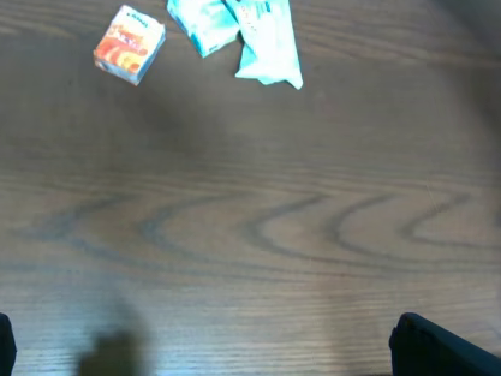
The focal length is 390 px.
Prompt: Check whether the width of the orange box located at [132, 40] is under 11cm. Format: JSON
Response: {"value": true}

